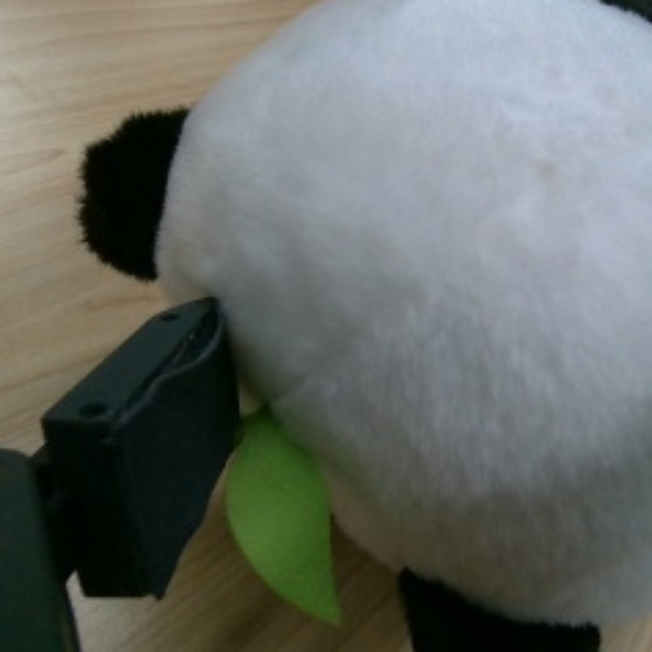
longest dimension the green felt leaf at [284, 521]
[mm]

28 mm.

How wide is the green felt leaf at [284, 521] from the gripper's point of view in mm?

15 mm.

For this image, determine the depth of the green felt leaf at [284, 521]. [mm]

87 mm.

